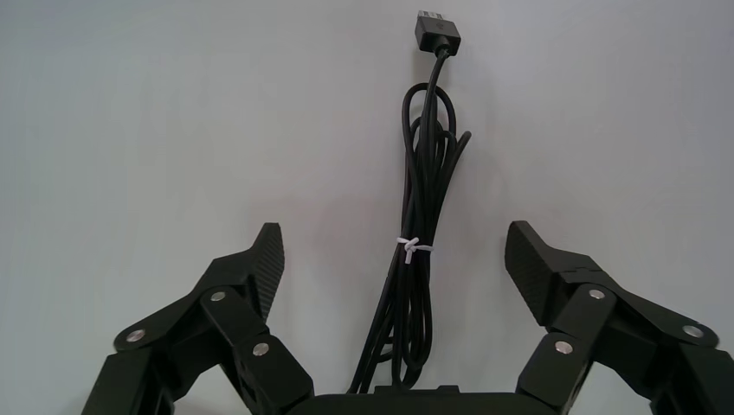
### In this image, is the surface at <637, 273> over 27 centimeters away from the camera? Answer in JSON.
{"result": false}

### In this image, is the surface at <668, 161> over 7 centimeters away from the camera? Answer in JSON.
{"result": true}

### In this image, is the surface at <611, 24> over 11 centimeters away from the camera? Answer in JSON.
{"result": true}

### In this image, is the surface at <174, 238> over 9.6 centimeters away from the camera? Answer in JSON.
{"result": true}

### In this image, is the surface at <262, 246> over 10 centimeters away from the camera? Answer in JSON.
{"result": true}

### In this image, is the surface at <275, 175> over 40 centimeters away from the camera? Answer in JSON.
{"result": false}

